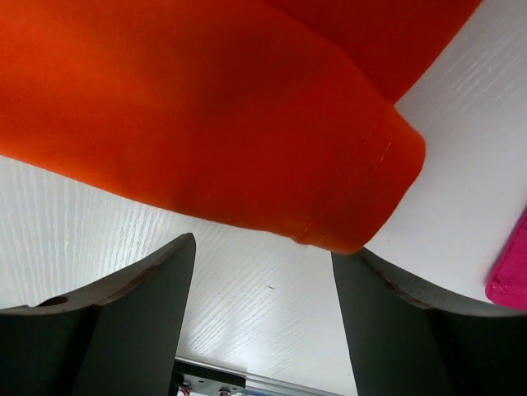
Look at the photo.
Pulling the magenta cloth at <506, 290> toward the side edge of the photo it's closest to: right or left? right
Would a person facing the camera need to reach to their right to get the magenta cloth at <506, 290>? no
